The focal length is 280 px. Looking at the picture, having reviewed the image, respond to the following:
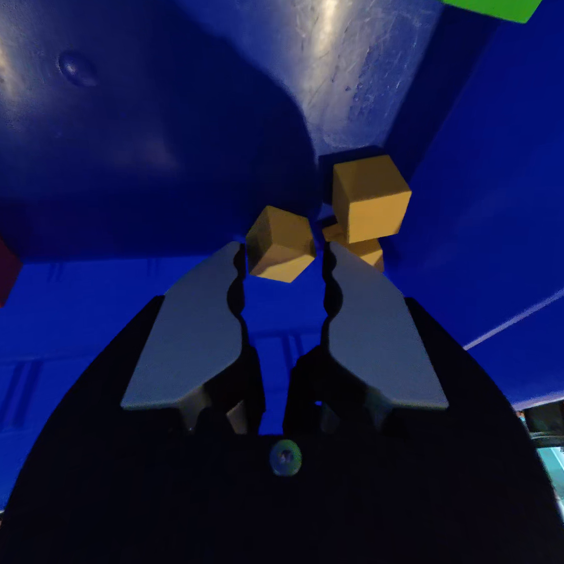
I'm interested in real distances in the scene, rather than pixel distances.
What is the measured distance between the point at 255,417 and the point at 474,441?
0.086 meters

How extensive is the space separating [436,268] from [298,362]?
0.079m

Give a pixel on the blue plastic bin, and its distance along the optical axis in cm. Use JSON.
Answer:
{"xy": [530, 183], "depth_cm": 8.5}

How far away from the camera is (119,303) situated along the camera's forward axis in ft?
0.461

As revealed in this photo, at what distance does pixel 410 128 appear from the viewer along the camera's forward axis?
0.112m

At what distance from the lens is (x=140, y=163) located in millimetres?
108

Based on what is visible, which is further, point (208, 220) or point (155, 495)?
point (208, 220)

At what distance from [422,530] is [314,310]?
0.365 feet

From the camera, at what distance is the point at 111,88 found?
85 millimetres

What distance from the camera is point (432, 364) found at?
0.239ft

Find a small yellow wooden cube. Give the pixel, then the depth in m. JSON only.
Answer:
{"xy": [280, 245], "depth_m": 0.123}

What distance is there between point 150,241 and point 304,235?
79 mm

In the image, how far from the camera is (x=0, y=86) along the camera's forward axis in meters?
0.081

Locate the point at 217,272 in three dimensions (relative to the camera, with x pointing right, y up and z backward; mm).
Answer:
(-24, 4, -105)

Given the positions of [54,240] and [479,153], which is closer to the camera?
[479,153]

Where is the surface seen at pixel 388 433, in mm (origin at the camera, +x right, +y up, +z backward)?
(25, -35, -67)

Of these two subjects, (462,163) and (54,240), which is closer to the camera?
(462,163)

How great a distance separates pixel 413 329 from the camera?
8.2 centimetres

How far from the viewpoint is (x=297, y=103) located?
0.097 meters
